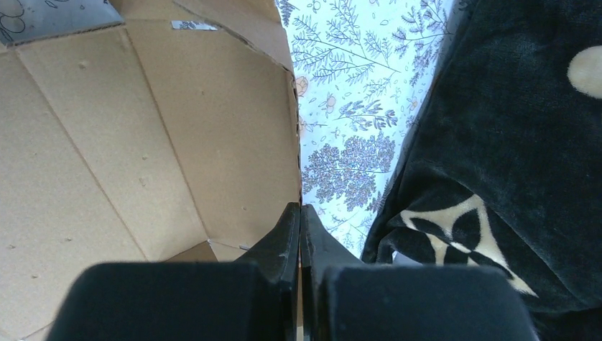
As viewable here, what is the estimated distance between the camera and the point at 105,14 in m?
0.169

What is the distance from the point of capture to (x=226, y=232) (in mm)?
269

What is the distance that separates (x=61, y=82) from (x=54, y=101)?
0.037 ft

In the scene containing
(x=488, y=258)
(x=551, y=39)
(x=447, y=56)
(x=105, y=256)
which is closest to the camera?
(x=105, y=256)

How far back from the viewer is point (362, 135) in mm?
353

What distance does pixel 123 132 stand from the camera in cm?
19.7

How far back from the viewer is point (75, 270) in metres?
0.205

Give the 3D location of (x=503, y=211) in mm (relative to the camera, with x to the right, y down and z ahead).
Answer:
(216, 43, 327)

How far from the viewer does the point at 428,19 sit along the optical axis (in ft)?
1.120

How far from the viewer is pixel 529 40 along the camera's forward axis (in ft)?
0.988

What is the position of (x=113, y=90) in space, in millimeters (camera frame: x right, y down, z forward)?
(-111, -48, 184)

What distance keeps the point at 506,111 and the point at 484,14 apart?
109 millimetres

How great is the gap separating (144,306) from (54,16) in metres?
0.191

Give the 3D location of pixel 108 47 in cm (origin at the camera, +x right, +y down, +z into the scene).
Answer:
(-10.8, -6.9, 17.5)

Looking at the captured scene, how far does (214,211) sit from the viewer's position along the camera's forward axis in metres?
0.256

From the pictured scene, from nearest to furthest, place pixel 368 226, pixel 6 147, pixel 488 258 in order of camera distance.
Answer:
1. pixel 6 147
2. pixel 488 258
3. pixel 368 226

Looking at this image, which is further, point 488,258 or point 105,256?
point 488,258

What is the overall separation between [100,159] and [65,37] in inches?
2.74

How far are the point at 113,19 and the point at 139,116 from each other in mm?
57

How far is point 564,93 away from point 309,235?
32.0 cm

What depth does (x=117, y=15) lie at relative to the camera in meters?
0.173

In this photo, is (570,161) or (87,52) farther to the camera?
(570,161)

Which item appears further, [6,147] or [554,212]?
[554,212]
